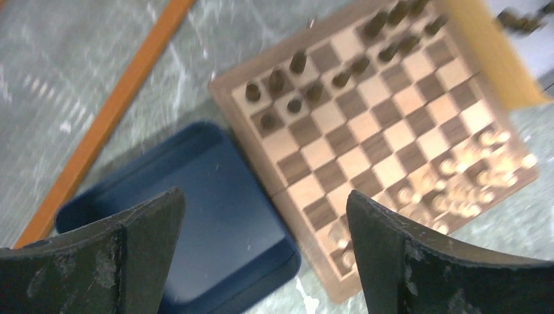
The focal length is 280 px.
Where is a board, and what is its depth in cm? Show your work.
Position in the image: (368, 140)
Opposite edges: (270, 194), (479, 70)
Size in pixels = sqrt((479 - 270)^2 + (194 - 70)^2) = 243 px
True size ≈ 28.4 cm
Depth = focal length * true size / size in pixels = 280 * 28.4 / 243 = 32.7 cm
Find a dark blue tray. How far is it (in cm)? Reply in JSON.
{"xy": [237, 256], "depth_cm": 33.0}
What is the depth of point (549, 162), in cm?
36.0
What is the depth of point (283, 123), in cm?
31.3
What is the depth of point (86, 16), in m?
0.325
